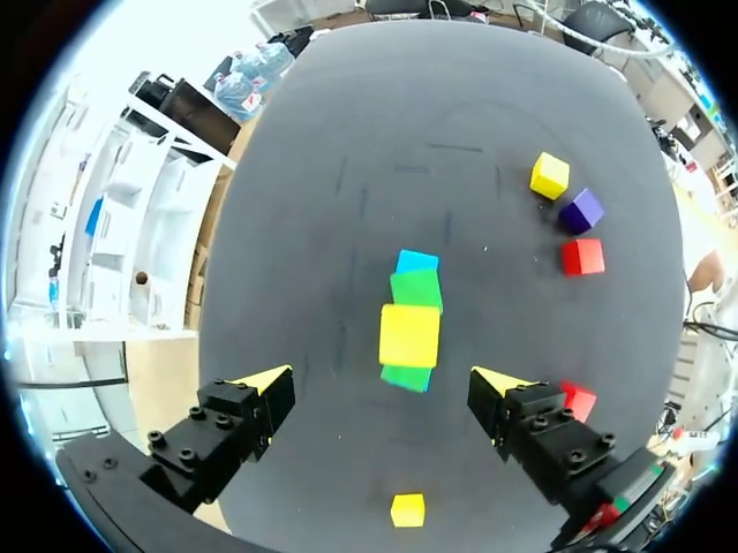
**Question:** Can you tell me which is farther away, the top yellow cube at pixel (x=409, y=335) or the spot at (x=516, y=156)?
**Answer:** The spot at (x=516, y=156)

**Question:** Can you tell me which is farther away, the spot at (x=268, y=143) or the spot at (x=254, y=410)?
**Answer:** The spot at (x=268, y=143)

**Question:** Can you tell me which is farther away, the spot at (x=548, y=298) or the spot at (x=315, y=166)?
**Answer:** The spot at (x=315, y=166)

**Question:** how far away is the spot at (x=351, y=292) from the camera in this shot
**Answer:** About 22.4 centimeters

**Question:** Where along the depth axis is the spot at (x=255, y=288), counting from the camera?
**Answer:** About 25.0 centimeters

